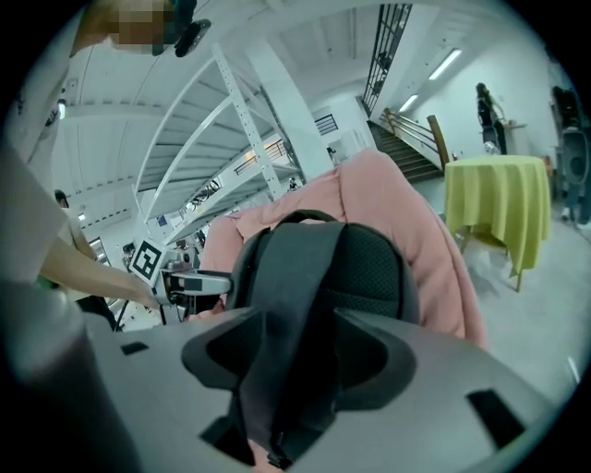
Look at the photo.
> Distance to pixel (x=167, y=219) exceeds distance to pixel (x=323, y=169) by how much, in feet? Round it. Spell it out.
ten feet
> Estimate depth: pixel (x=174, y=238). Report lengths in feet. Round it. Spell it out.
four feet
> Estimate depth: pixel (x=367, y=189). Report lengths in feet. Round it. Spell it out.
one foot
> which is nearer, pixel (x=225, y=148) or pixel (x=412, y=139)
pixel (x=225, y=148)
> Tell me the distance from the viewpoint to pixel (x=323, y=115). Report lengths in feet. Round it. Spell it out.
sixteen feet
